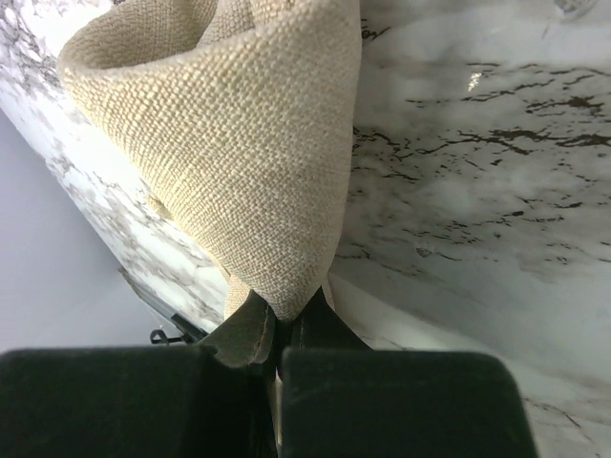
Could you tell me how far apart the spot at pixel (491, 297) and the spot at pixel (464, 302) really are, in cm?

1.0 centimeters.

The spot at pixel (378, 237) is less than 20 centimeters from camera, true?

Yes.

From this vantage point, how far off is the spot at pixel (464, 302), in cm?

11.3 centimeters.

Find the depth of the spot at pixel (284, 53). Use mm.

68 millimeters.

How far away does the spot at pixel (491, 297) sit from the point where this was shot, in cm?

10.4 centimeters.

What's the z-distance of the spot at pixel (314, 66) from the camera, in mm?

71 millimeters.

